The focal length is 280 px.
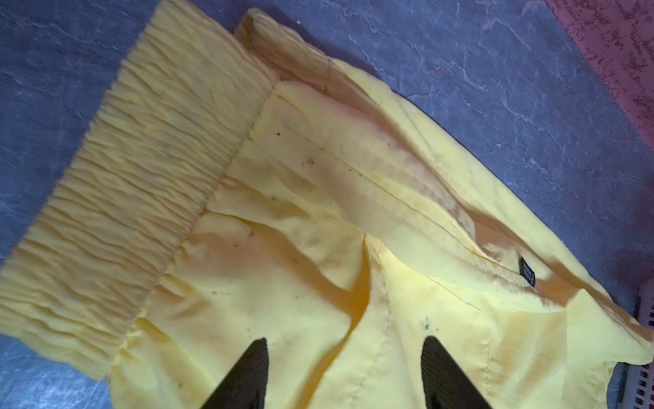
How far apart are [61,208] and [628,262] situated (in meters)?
0.589

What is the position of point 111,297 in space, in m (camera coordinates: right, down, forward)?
(-0.094, 0.038, 0.129)

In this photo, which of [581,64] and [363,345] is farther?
[581,64]

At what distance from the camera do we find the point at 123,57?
6.01 inches

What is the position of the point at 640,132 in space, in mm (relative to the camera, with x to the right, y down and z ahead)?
(467, -100, 377)

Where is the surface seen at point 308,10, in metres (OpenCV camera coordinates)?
(-0.012, -0.127, 0.190)

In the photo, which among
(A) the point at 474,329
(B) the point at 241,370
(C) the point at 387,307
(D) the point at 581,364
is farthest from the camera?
(D) the point at 581,364

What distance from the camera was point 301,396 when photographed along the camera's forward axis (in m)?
0.144

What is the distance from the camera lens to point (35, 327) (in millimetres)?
121

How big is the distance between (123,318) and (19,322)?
0.109 feet

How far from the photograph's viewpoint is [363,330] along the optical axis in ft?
0.492

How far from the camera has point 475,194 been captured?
0.793 feet

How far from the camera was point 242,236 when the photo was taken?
14.7 centimetres

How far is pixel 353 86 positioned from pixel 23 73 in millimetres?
168

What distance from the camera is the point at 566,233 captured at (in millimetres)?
305

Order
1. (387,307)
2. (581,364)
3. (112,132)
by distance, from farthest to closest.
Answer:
(581,364) → (387,307) → (112,132)

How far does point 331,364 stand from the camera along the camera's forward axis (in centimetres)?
14.5

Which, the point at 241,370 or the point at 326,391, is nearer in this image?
the point at 241,370

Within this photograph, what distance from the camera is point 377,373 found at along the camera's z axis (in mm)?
151

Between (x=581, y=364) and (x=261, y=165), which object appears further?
(x=581, y=364)

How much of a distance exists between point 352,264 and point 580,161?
0.340 m

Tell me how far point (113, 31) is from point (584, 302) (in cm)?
41.2

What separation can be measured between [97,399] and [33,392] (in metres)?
0.026
